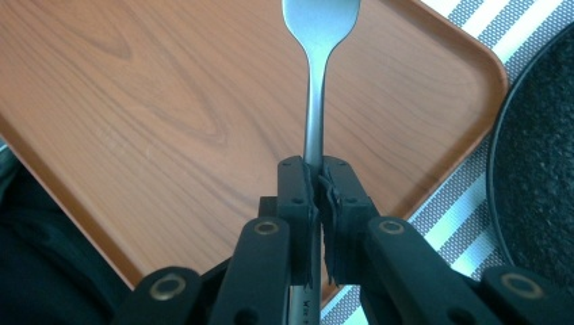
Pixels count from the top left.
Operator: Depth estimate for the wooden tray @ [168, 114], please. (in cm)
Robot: 22.0cm
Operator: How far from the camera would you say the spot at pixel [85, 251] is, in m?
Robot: 0.281m
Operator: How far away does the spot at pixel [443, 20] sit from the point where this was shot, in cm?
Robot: 17.5cm
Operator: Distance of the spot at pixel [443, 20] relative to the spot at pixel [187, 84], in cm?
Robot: 17.5cm
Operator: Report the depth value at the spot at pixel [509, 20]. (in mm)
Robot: 178mm
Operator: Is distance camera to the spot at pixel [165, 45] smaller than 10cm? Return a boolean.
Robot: false
